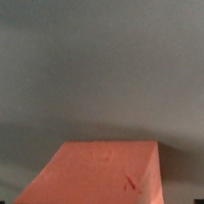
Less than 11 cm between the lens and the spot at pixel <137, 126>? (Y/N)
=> N
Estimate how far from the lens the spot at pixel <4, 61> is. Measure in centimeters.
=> 19.4 cm
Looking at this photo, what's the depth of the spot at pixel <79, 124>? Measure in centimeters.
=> 19.5 cm
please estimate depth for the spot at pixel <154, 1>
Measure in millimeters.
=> 158 mm
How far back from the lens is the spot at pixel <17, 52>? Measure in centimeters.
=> 19.0 cm
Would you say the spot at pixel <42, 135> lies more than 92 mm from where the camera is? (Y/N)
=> Y
